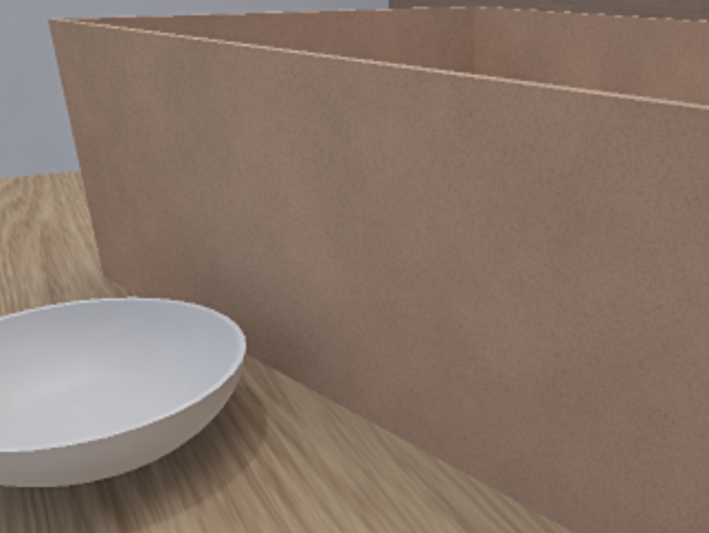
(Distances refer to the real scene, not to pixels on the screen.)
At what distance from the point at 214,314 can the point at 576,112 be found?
0.232 metres

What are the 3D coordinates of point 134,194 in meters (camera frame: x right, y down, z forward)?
(-0.133, -0.042, 0.513)

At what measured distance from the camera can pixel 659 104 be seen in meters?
0.224

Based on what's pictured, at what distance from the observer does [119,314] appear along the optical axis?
43.8cm

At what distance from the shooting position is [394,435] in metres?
0.369

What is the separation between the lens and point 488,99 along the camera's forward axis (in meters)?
0.275

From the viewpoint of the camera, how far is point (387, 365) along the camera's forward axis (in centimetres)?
35.9

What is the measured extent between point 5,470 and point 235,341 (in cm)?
11.8

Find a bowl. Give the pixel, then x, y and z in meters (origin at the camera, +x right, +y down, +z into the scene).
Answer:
[64,391], at (-0.147, 0.066, 0.417)

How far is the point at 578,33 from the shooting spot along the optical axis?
2.239ft

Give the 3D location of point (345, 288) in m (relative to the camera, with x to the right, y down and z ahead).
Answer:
(-0.003, 0.011, 0.369)

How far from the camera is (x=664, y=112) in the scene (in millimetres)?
223

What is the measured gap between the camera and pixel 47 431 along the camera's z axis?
0.385 m
